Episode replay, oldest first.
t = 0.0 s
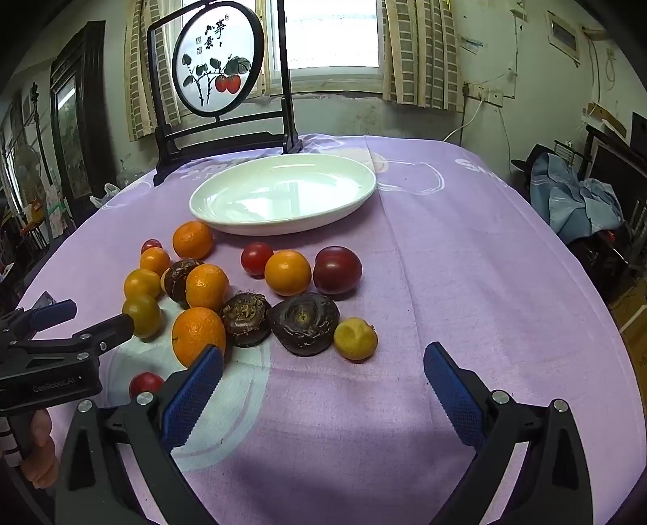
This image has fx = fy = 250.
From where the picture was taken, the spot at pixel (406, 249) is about 24.2 cm away.
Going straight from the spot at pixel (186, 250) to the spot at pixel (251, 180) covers 20.7 cm.
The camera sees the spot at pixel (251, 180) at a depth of 38.5 cm.
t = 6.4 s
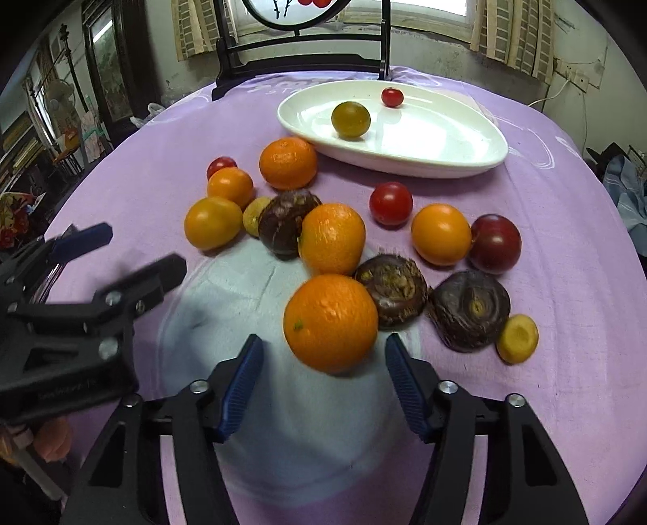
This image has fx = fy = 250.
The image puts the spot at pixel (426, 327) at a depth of 12.8 cm.
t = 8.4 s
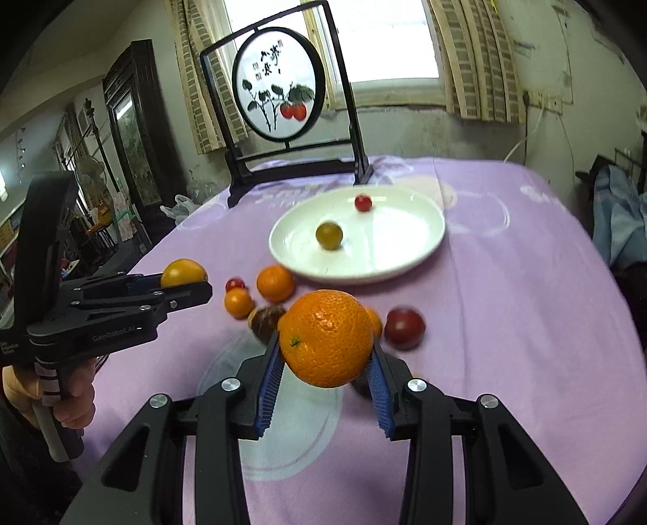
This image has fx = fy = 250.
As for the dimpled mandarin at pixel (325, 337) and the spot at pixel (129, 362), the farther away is the spot at pixel (129, 362).
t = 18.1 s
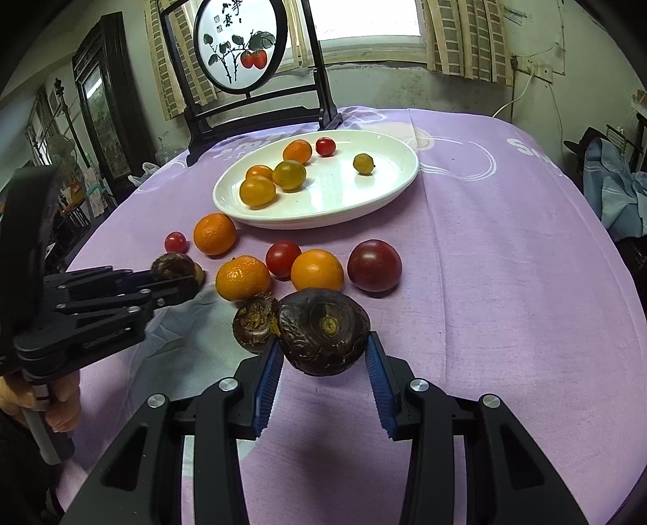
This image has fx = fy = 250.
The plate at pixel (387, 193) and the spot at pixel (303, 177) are 11.8 cm apart.
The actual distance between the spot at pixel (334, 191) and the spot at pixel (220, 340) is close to 20.1 cm.
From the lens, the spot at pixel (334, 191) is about 27.7 cm away.
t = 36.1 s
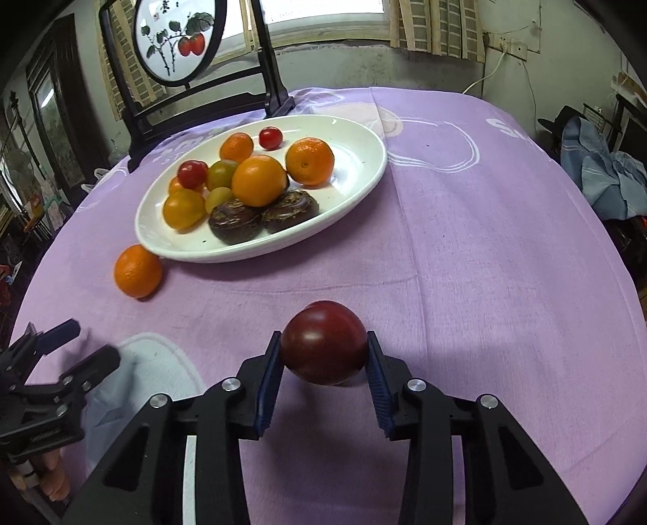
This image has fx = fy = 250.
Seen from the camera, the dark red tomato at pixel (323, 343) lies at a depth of 9.7 cm.
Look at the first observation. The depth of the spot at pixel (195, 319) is 14.1 cm.
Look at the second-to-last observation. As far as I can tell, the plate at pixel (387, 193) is 20.6 cm from the camera.
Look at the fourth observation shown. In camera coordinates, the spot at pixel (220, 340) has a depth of 17.8 cm.
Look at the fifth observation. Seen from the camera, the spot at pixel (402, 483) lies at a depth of 8.6 cm.
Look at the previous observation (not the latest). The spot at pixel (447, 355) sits 14.1 cm from the camera.
